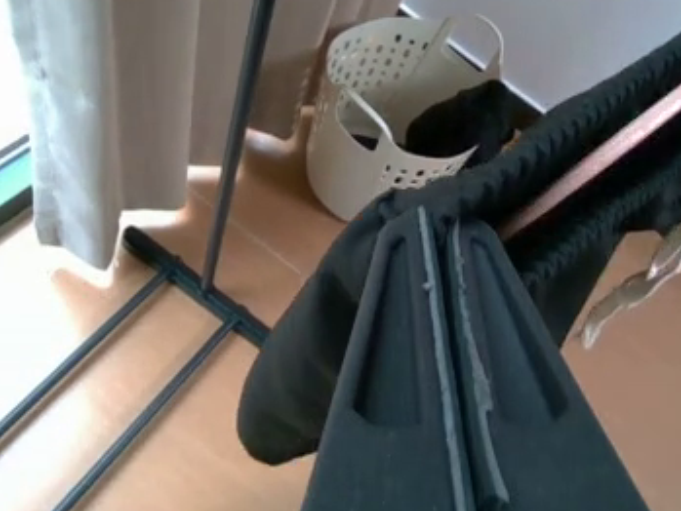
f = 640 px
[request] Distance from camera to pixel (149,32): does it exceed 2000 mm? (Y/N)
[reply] N.
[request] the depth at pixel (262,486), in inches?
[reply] Depth: 44.4 in.
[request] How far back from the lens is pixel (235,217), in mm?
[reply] 1401 mm from the camera.
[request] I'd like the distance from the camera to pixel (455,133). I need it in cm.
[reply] Estimated at 139.0 cm.
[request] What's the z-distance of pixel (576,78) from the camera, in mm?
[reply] It's about 1623 mm away.
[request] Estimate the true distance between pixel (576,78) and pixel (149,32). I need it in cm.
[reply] Best guess: 117.0 cm.
